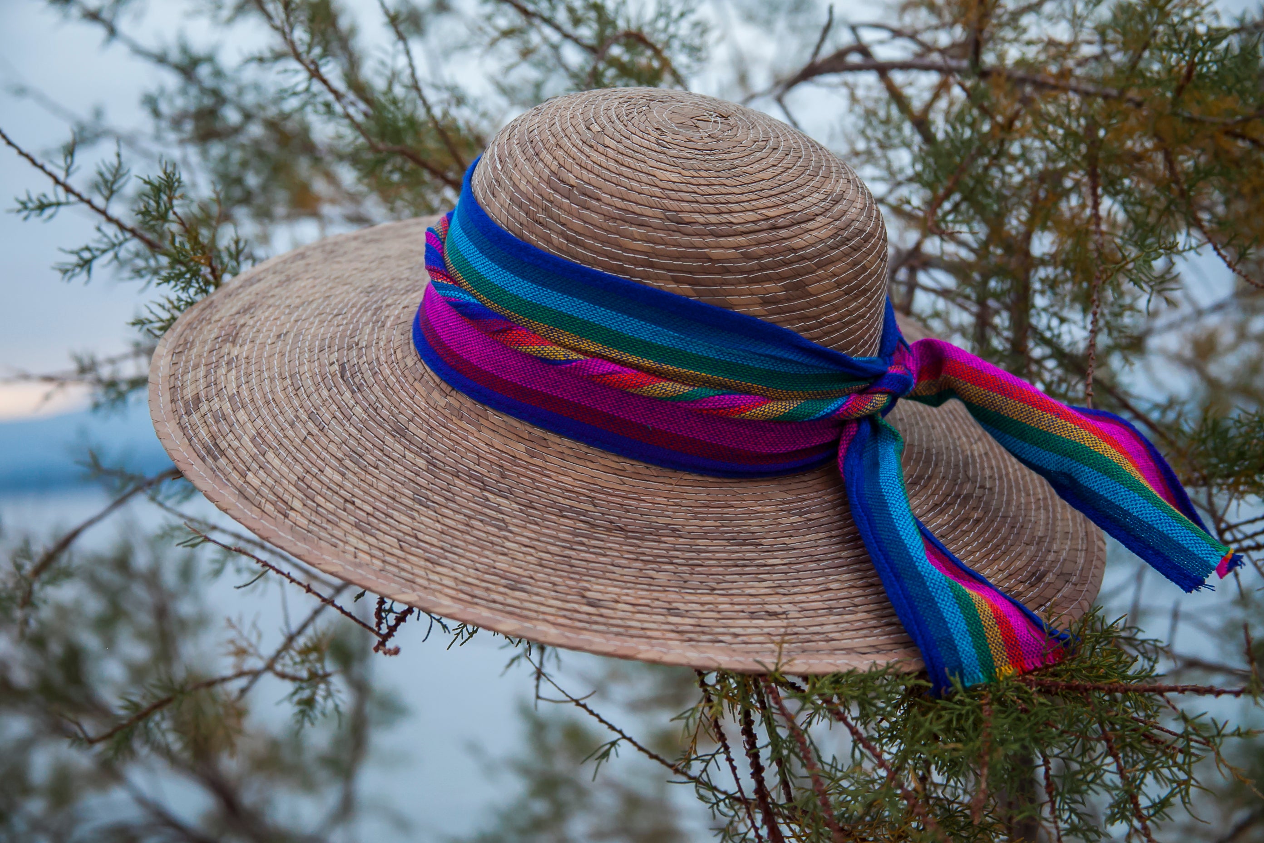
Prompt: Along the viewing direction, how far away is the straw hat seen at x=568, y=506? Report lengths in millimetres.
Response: 529 mm.

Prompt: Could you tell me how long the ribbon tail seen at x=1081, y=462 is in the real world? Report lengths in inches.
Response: 7.0 in.

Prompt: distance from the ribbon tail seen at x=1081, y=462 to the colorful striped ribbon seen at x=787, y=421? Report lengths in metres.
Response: 0.137 m.

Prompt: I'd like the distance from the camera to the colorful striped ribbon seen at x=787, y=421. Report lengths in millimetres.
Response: 551 mm.

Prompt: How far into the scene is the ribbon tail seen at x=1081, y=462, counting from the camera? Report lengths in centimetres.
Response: 57.0 cm.

